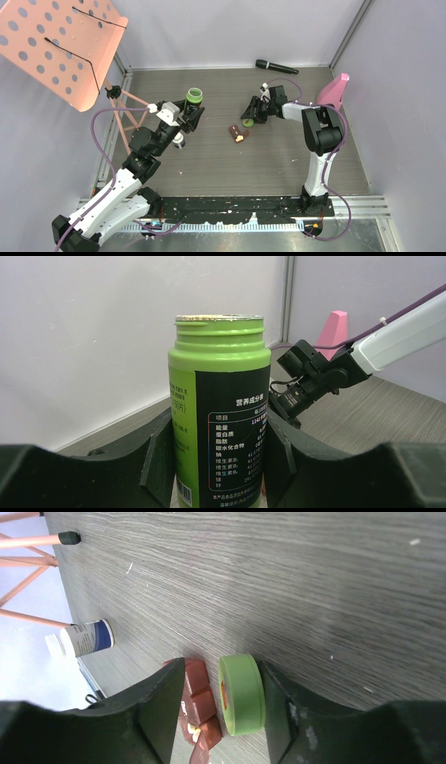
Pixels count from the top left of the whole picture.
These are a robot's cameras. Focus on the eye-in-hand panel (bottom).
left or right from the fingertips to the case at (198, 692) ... Left
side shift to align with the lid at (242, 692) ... Right: 1.3 cm
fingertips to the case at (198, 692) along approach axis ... 0.7 cm
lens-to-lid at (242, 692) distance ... 12.5 cm
